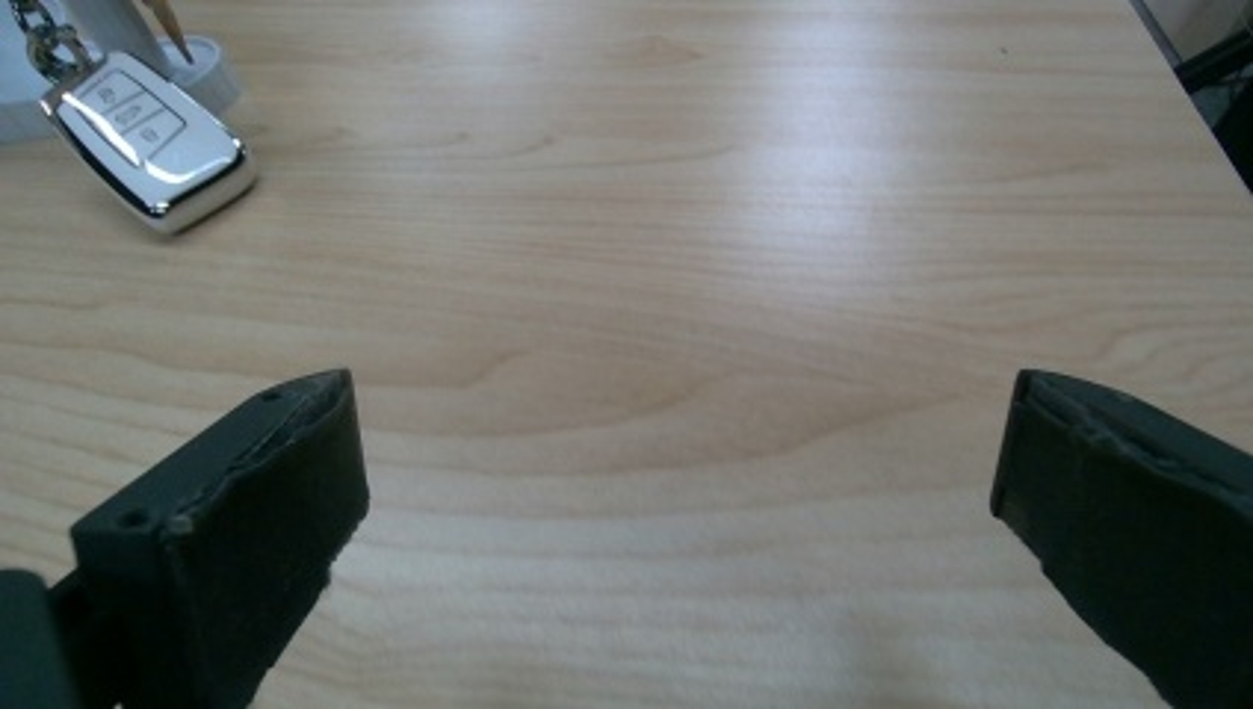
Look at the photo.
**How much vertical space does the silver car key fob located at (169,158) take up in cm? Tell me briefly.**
In this pose, the height of the silver car key fob located at (169,158) is 3.4cm.

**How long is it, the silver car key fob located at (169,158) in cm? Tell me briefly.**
Physically, the silver car key fob located at (169,158) is about 6.5cm in length.

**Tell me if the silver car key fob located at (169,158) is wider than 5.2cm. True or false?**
false

